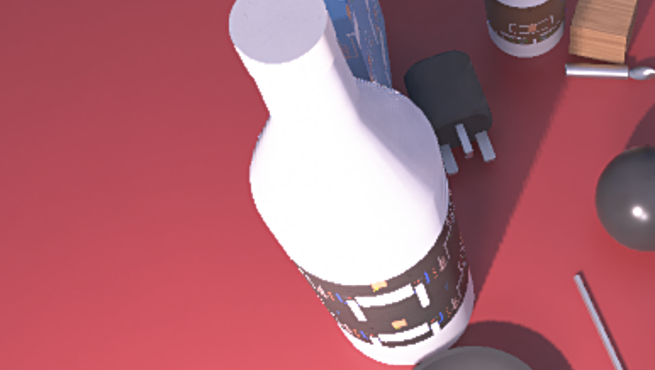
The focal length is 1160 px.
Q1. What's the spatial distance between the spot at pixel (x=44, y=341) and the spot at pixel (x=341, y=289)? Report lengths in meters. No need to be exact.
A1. 0.24m

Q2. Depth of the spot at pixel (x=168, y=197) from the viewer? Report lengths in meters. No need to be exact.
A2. 0.68m

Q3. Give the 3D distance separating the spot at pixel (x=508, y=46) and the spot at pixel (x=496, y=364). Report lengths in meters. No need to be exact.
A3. 0.19m

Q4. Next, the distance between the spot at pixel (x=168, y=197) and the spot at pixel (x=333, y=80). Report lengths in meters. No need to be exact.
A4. 0.32m

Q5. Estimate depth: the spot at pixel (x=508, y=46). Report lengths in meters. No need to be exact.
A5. 0.67m

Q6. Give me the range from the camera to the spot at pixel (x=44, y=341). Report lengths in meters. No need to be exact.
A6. 0.66m

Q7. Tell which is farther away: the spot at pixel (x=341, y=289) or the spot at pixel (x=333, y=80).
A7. The spot at pixel (x=341, y=289)

